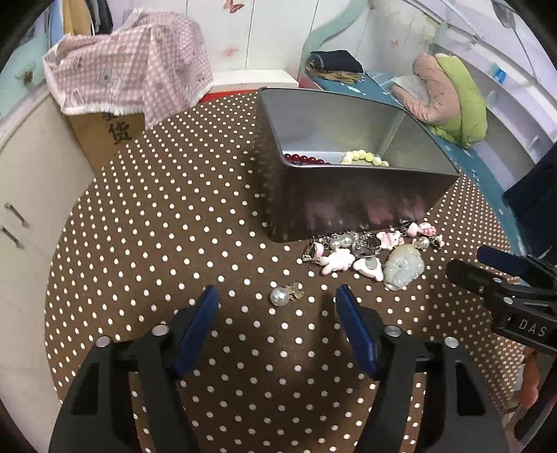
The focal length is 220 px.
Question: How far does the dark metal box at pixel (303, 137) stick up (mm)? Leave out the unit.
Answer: 69

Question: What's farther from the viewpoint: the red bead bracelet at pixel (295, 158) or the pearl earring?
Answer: red bead bracelet

